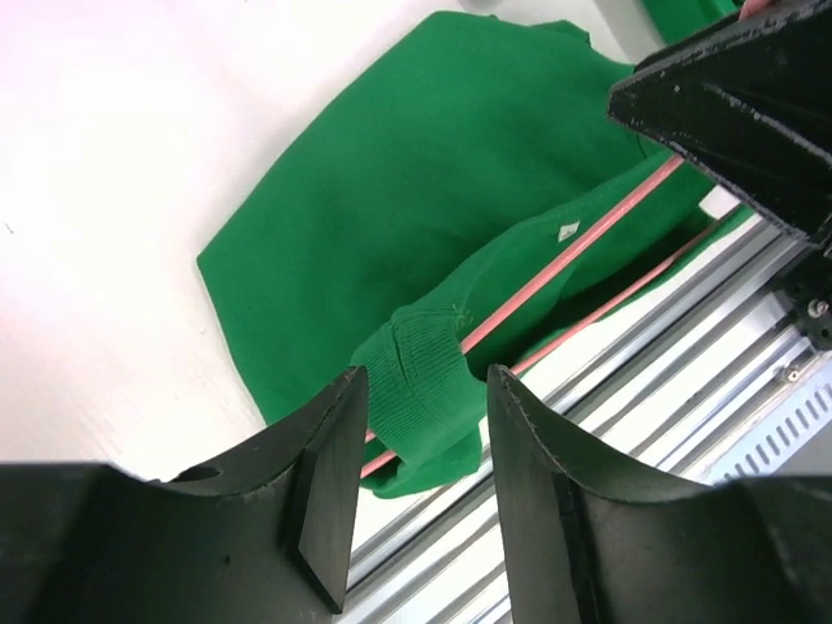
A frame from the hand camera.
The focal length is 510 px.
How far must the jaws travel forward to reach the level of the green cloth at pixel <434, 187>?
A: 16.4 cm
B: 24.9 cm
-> A
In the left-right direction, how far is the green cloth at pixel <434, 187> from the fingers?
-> Right: 0.4 cm
